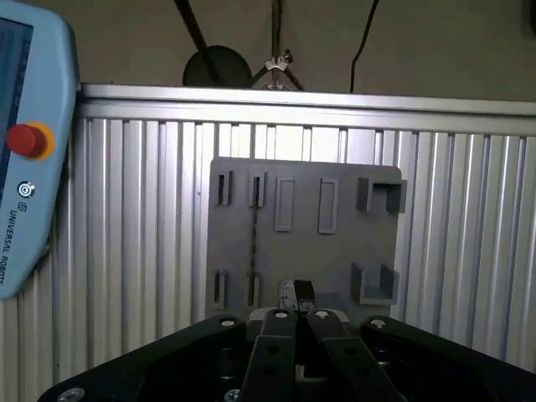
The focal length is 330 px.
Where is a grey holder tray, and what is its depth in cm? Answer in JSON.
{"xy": [306, 252], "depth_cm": 36.1}
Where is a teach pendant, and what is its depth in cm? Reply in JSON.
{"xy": [25, 142], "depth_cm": 30.3}
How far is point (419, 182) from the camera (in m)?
0.364
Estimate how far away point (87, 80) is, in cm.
114.5
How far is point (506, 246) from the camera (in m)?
0.368
